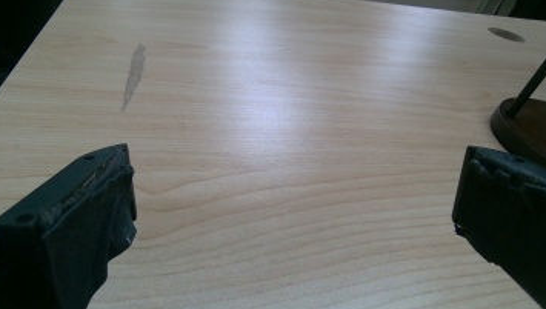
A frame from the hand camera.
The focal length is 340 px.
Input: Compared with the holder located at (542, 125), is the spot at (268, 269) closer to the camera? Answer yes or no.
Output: yes
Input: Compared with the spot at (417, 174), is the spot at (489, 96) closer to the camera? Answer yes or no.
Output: no
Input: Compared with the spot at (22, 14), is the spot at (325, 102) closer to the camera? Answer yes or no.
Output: yes
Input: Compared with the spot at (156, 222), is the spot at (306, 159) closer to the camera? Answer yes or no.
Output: no
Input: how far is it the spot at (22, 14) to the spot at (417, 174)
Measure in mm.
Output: about 1260 mm
